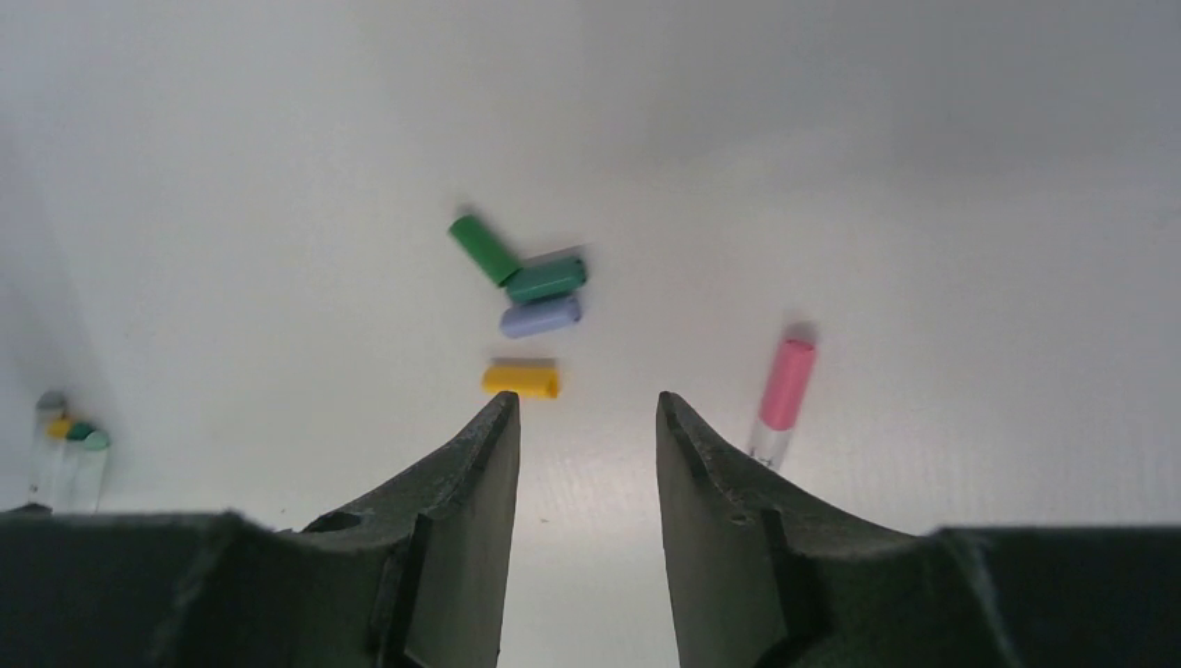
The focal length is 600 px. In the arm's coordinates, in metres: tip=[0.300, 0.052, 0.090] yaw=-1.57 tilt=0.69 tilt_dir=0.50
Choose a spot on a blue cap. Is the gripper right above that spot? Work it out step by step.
Blue cap: at (531, 319)
Spot straight below the gripper: (670, 320)
Error right in the picture ≈ -0.052 m
Error up in the picture ≈ -0.002 m
Picture right, in the arm's axes = (cos(yaw), sin(yaw)) = (cos(-1.57), sin(-1.57)) = (0.001, -1.000)
Picture up, in the arm's axes = (-sin(yaw), cos(yaw)) = (1.000, 0.001)
Move = error right × picture right + error up × picture up = -0.052 × (0.001, -1.000) + (-0.002) × (1.000, 0.001) = (-0.002, 0.052) m
New position = tip + move = (0.300, 0.052) + (-0.002, 0.052) = (0.298, 0.104) m
Distance to move = √((-0.002)² + 0.052²) = 0.052 m
Lined up (within 0.02 m)? 0.052 ≥ 0.02, so no
